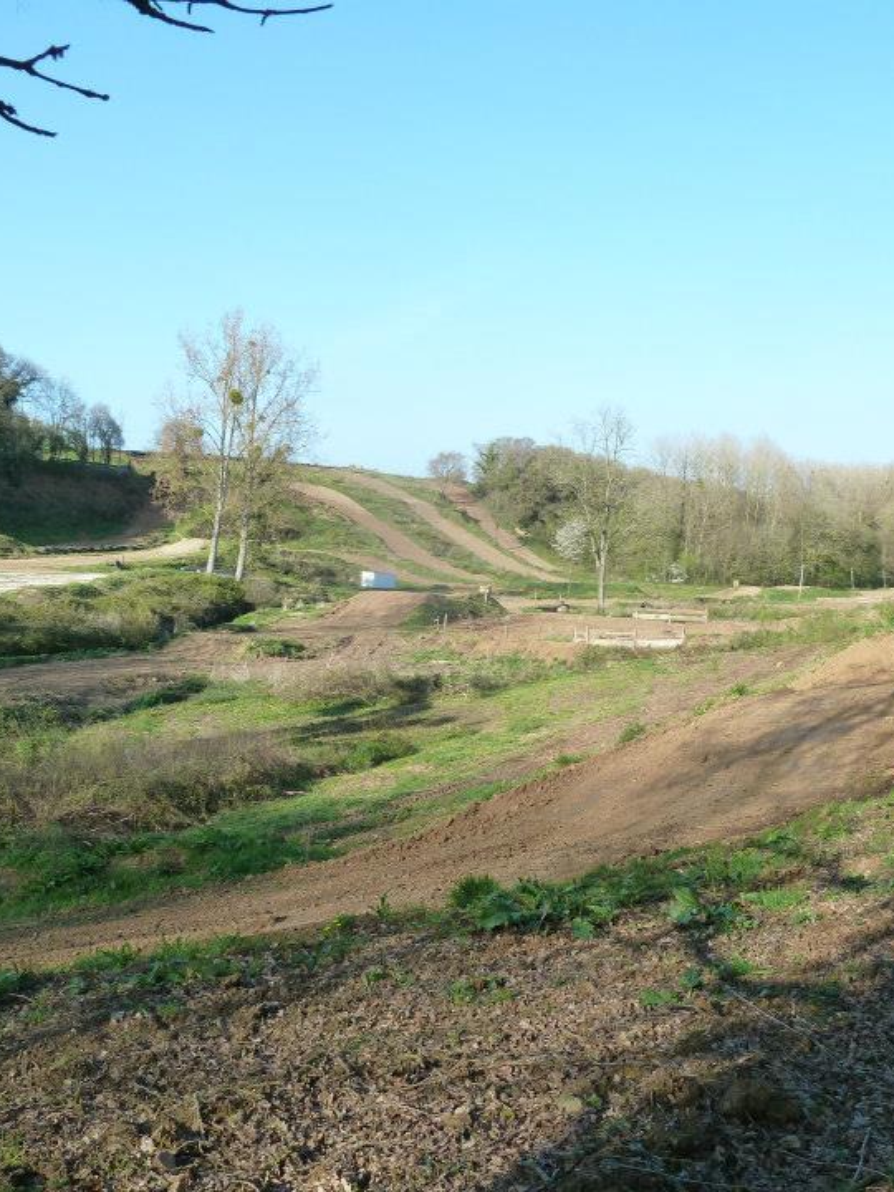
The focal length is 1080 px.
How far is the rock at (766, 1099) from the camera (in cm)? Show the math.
Edges: (718, 1101), (803, 1108)
Real size: about 32.7 cm
Size in the image = sqrt((803 - 718)^2 + (1108 - 1101)^2) = 85 px
Distance from the camera = focal length * real size / size in the image = 1080 * 32.7 / 85 = 415.5 cm
